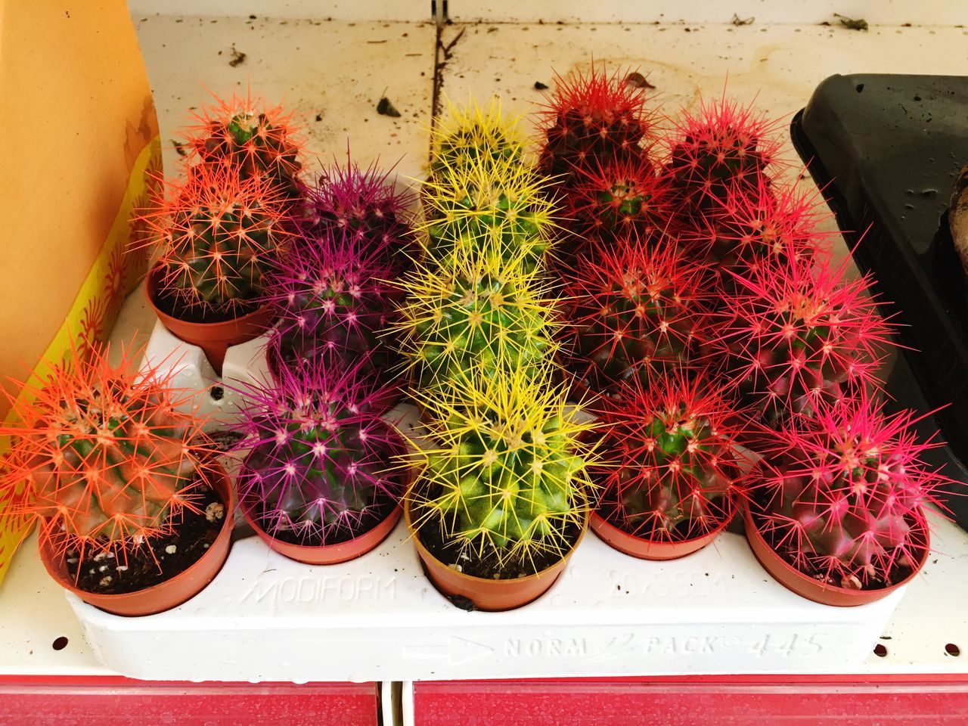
(1) Checking: how far is the white plastic tray near <486, 645> from my camera right now? In millimetres, please. A rough figure will do. Tell me briefly.
Solution: 401mm or so.
(2) how far away is the white plastic tray near <486, 645> from the red spined cactus near <847, 496>
In millimetres, please. A rough figure will do. Tell me briefly.
Solution: Roughly 135mm.
(3) I'd like the distance from the camera to the potted cactus near <500, 488>. In millimetres, please. A rough figure will do. Tell me briefly.
Solution: Looks like 342mm.
(4) Which object has the greater depth, the pot rim near <163, 584> or the spot at <911, 258>? Answer in a sentence.
Solution: The spot at <911, 258> is further.
